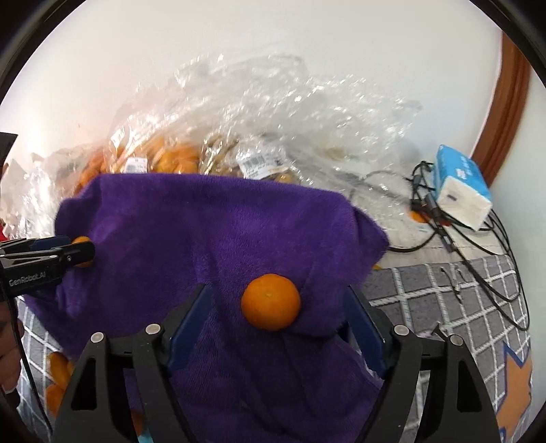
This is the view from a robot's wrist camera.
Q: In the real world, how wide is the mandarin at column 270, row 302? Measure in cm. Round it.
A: 4
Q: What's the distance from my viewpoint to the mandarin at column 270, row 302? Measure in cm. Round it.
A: 13
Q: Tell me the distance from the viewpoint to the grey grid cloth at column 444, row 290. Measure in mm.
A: 156
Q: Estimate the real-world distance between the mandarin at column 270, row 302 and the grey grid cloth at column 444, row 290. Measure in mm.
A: 175
